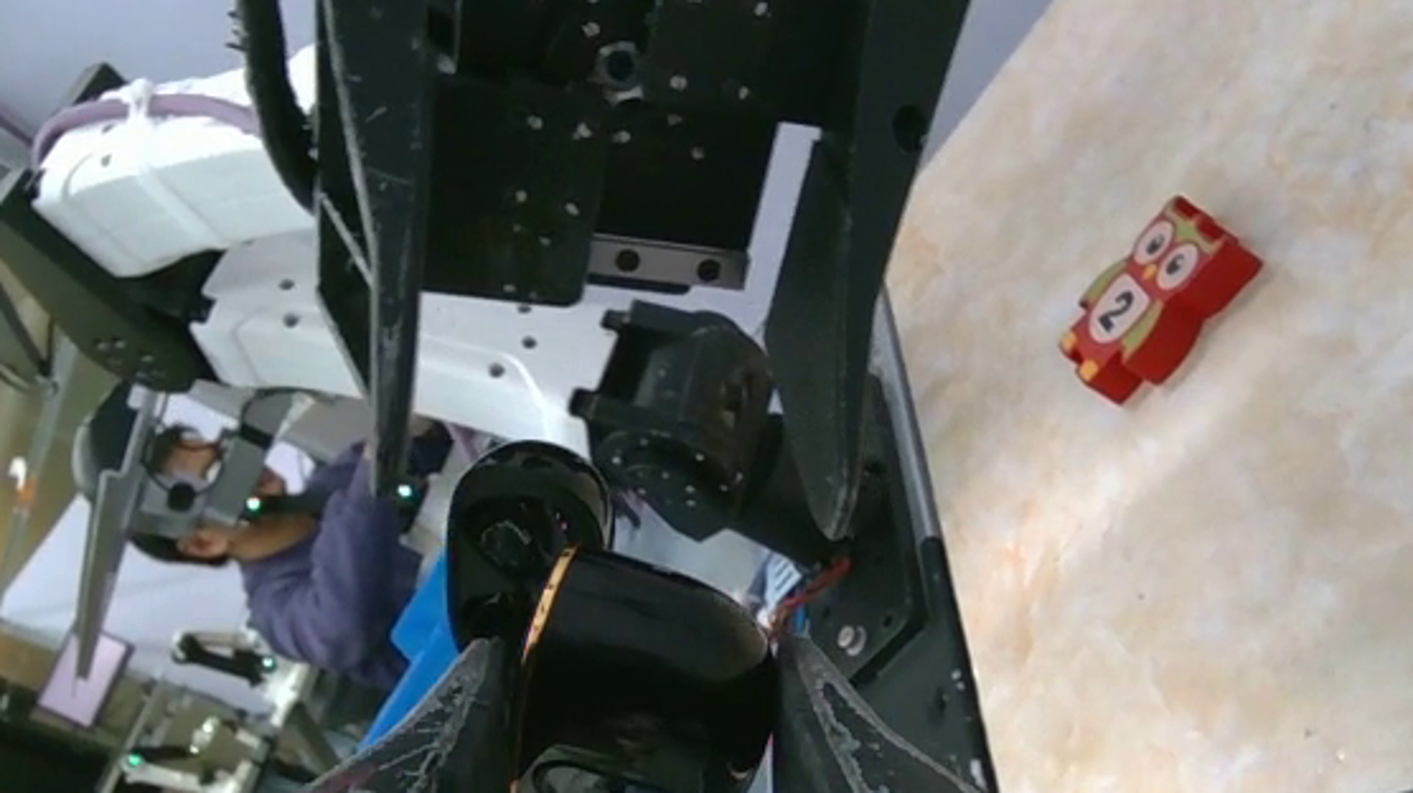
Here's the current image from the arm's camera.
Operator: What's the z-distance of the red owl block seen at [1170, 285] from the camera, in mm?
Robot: Approximately 389 millimeters.
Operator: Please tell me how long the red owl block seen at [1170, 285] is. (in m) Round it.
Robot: Approximately 0.07 meters.
